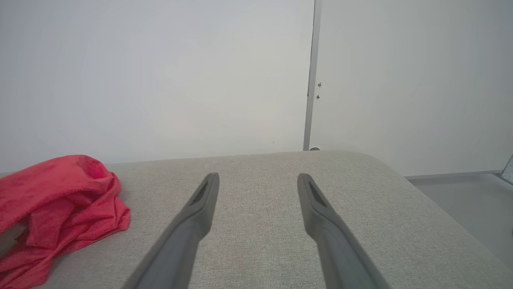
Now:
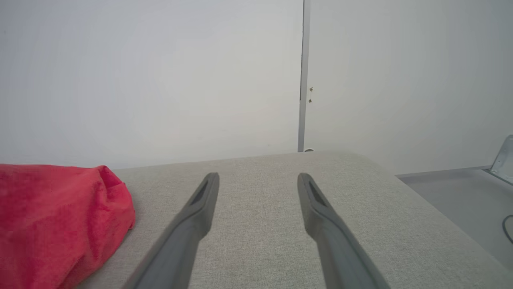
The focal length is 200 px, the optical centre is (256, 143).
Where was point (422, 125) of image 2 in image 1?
[433, 126]
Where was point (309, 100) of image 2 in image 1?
[317, 96]
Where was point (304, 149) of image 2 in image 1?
[310, 147]
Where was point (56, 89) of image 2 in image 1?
[55, 79]
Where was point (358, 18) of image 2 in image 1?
[372, 11]
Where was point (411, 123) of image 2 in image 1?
[422, 123]
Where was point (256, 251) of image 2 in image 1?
[258, 260]
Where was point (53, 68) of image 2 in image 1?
[52, 57]
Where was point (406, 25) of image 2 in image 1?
[423, 19]
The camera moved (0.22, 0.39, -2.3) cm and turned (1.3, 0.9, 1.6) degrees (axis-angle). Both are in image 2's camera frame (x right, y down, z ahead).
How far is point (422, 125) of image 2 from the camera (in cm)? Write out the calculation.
Same point in image 1: (433, 126)
Lens distortion: too large to triangulate
Estimated depth ≈ 73.3 cm
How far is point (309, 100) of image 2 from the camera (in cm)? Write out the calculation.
Same point in image 1: (317, 96)
Lens distortion: small
With the camera's turn undone = (317, 96) rotated by (-1.3, -0.9, -1.6) degrees = (312, 99)
Disparity in x = 312 - 309 = 3 px, too small to triangulate
Estimated depth ≈ 64.5 cm
